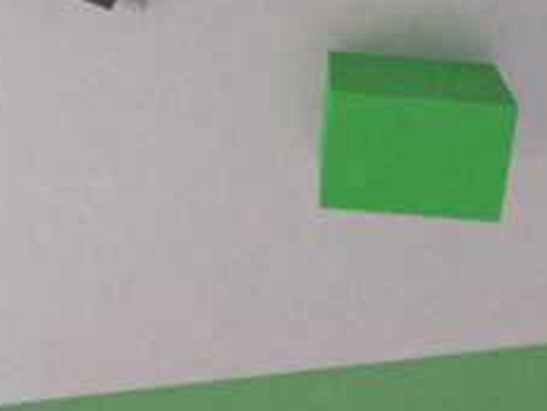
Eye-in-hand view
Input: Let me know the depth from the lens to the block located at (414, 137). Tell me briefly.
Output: 385 mm.
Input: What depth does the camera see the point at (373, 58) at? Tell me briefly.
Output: Roughly 426 mm from the viewpoint.
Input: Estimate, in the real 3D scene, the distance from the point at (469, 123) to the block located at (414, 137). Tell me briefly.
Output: approx 18 mm
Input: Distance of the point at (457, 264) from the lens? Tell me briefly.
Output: Around 461 mm.
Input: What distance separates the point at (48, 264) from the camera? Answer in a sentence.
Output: The depth is 466 mm.
